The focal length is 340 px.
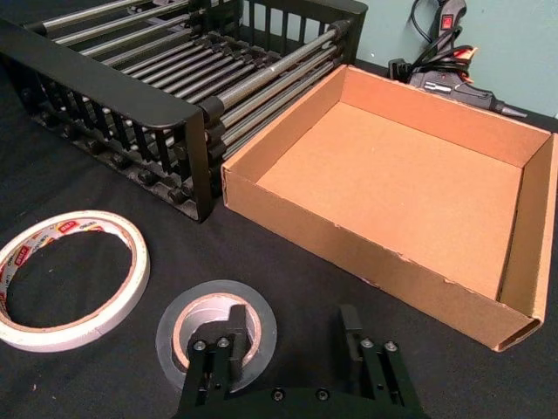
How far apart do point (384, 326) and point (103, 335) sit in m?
0.161

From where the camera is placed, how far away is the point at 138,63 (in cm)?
38.2

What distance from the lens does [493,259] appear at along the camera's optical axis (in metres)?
0.240

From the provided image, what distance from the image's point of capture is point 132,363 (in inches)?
7.12

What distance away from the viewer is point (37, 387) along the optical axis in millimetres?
170

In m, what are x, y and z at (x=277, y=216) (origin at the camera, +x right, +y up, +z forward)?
(-0.002, -0.001, 0.231)

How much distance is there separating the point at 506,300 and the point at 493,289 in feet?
0.053

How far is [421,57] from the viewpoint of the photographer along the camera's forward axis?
1.135ft

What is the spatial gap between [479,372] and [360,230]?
0.111 metres

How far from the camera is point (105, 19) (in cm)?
49.6

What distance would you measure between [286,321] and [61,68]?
209mm

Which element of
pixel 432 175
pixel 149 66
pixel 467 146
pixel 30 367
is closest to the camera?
pixel 30 367

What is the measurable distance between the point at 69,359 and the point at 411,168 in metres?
0.284

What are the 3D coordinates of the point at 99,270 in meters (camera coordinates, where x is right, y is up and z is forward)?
(-0.116, -0.036, 0.219)

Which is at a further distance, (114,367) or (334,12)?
(334,12)

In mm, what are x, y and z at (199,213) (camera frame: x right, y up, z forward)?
(-57, 1, 240)

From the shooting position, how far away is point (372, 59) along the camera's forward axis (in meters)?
0.448

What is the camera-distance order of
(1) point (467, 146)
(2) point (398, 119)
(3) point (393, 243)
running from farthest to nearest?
(2) point (398, 119), (1) point (467, 146), (3) point (393, 243)

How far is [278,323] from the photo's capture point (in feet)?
0.659

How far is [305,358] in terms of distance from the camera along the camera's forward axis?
188 mm

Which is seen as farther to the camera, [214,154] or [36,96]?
[36,96]

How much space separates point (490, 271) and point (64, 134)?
359mm

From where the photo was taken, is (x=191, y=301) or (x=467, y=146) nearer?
(x=191, y=301)
